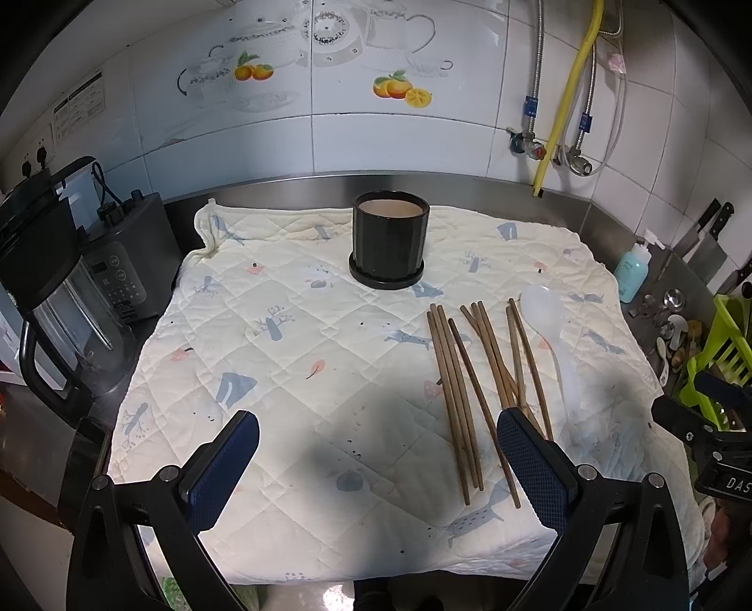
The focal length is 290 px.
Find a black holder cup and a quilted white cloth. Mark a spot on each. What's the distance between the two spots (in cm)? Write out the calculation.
Black holder cup: pixel (390, 221), depth ~ 33.4 cm
Quilted white cloth: pixel (348, 489), depth ~ 22.4 cm
Difference across the image ~ 27.1 cm
Depth difference = 33.4 - 22.4 = 11.0 cm
Total distance = sqrt(difference across the image**2 + depth difference**2) = sqrt(27.1**2 + 11.0**2) = 29.2 cm
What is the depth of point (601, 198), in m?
0.497
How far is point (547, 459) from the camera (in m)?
0.071
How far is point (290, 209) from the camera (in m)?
0.468
